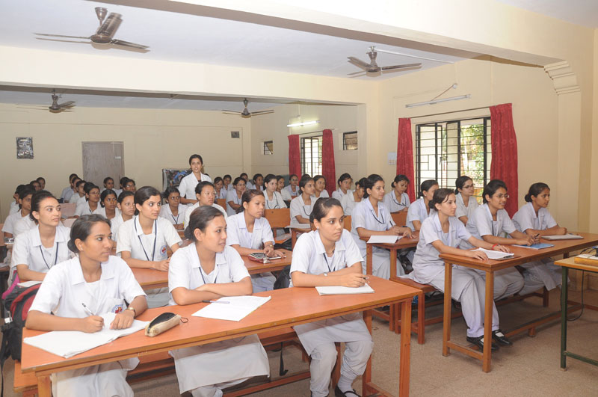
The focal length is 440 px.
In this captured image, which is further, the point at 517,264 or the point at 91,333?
the point at 517,264

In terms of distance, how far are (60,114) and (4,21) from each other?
25.6ft

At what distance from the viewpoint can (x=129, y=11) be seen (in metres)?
4.79

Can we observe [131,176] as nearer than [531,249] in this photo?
No

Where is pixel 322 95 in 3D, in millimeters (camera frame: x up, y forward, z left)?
(2005, 8516, -458)

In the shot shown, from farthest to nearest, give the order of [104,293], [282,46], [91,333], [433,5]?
[282,46]
[433,5]
[104,293]
[91,333]

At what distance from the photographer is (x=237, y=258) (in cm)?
289

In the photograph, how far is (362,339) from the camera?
9.48 ft

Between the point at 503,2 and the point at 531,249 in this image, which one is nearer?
the point at 531,249

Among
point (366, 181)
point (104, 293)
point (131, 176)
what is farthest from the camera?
point (131, 176)

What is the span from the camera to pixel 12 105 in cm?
1158

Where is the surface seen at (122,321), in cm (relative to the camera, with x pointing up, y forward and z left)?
(-58, 206, 83)

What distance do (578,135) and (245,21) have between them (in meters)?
4.46

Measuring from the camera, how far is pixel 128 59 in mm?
6766

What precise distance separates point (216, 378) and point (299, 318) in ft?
2.03

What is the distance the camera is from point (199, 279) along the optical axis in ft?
9.00

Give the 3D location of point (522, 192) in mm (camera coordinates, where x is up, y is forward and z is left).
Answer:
(92, 6727, -3426)

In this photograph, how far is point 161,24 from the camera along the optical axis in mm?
5285

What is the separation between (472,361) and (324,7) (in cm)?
320

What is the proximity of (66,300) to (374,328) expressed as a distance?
304 cm

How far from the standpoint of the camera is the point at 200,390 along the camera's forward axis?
7.97ft

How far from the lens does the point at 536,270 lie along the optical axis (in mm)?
4617

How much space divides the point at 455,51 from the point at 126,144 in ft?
32.2
